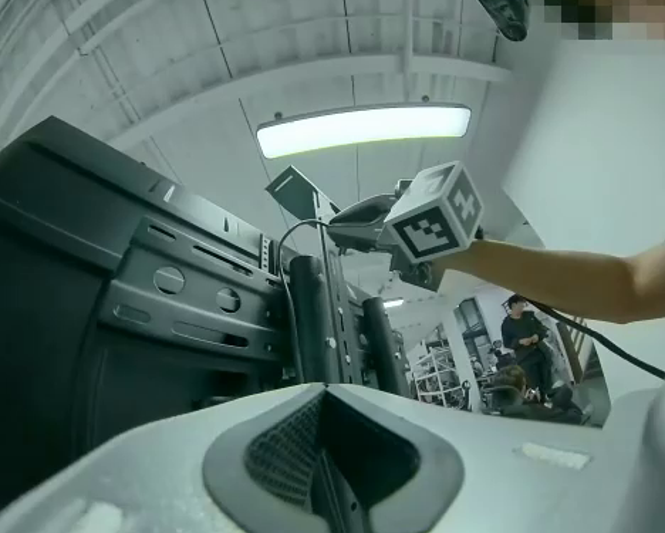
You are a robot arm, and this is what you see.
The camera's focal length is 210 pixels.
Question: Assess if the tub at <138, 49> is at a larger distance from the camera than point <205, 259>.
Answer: I can't see the tub here.

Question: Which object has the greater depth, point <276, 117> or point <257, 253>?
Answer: Point <276, 117>

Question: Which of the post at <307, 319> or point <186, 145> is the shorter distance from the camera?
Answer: The post at <307, 319>

